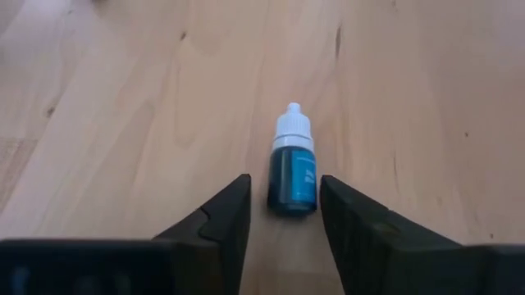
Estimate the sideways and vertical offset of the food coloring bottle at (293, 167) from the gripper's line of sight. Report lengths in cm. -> right by 0.1 cm / up by 1.5 cm
